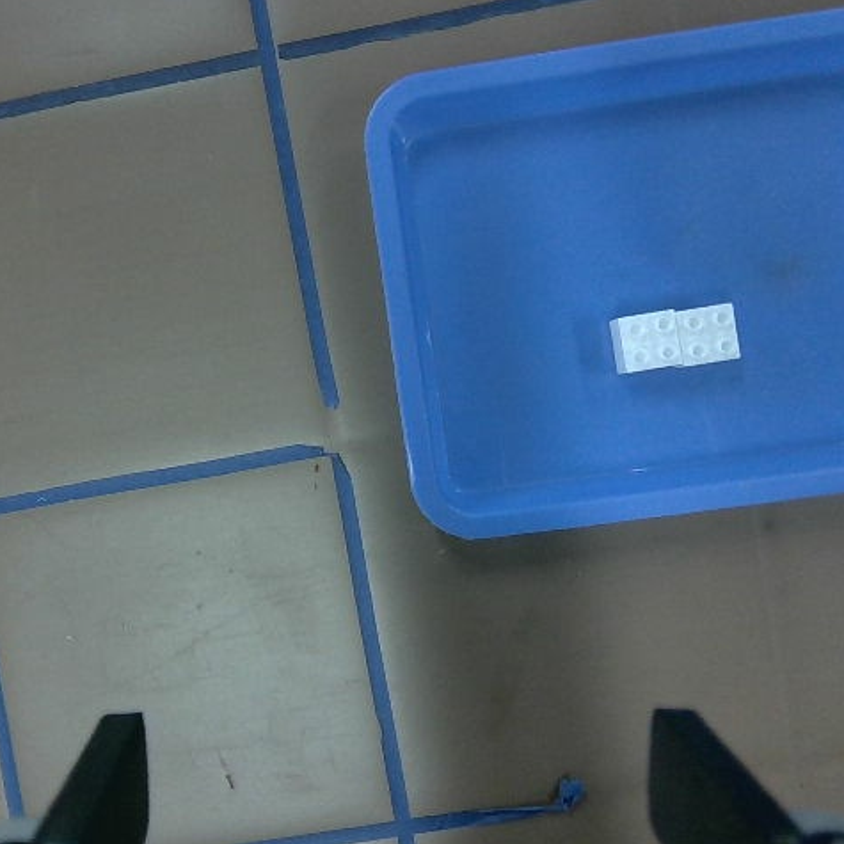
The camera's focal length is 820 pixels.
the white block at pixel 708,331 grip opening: 3.1 cm.
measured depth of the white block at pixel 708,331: 47.0 cm.
